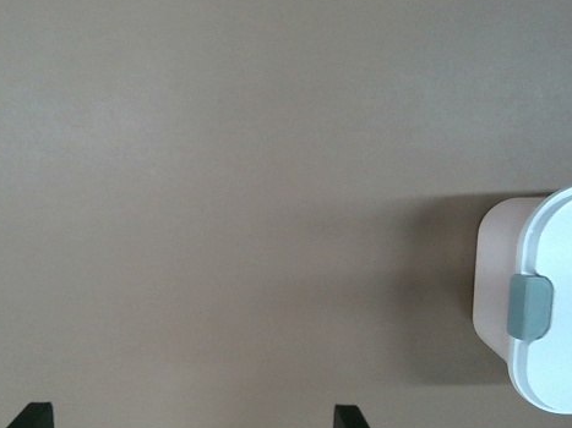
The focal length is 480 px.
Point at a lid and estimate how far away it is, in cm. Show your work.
Location: (560, 287)
Opposite edges: (559, 192), (559, 412)
Size in pixels = 412 − 192 = 220 px
Real size ≈ 22.6 cm
Distance from the camera = focal length × real size / size in pixels = 480 × 22.6 / 220 = 49.3 cm
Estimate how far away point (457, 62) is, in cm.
56.7
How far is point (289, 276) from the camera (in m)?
0.617
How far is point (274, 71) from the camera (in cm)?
57.1
